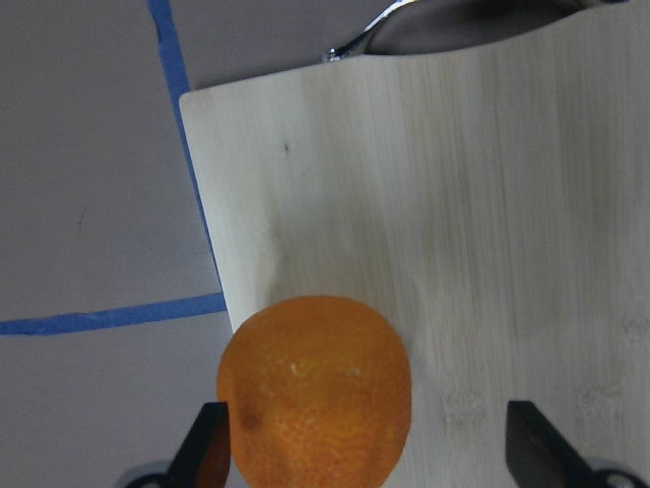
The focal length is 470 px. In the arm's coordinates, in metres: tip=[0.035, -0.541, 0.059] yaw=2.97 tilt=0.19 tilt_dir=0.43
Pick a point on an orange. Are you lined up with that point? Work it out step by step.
Orange: at (315, 376)
Spot straight below the gripper: (364, 414)
Gap right in the picture ~ -0.015 m
Gap up in the picture ~ 0.018 m
Picture right, in the arm's axes = (cos(yaw), sin(yaw)) = (cos(2.97), sin(2.97)) = (-0.985, 0.171)
Picture up, in the arm's axes = (-sin(yaw), cos(yaw)) = (-0.171, -0.985)
Move = gap right * picture right + gap up * picture up = -0.015 * (-0.985, 0.171) + 0.018 * (-0.171, -0.985) = (0.012, -0.020) m
New position = tip + move = (0.035, -0.541) + (0.012, -0.020) = (0.047, -0.561) m
Length of the move = sqrt(0.012**2 + (-0.020)**2) = 0.023 m
Lined up (within 0.02 m)? 0.023 >= 0.02, so no
